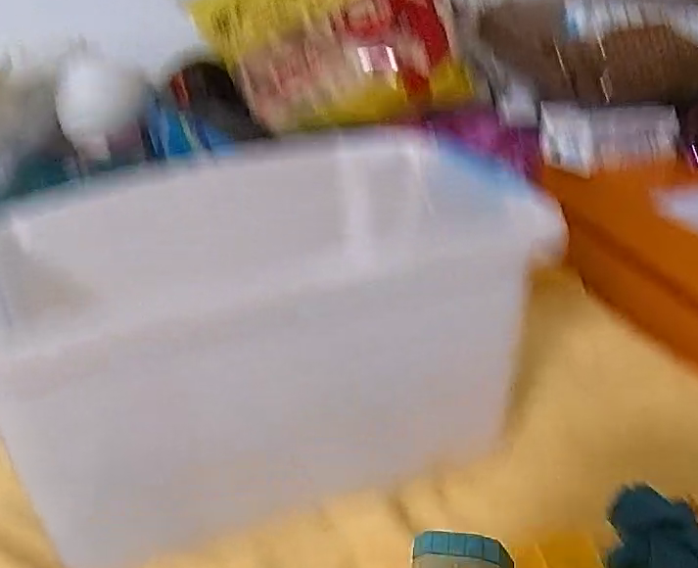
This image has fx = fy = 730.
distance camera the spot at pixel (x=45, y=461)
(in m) 0.282 meters.
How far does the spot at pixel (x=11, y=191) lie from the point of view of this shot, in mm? 636 millimeters.
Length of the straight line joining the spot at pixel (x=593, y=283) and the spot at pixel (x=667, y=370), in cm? 14.2 centimeters.
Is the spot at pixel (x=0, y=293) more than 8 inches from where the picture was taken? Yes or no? Yes.
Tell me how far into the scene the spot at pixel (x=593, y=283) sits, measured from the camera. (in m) 0.567 meters.
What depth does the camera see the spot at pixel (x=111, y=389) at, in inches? 10.9 inches.
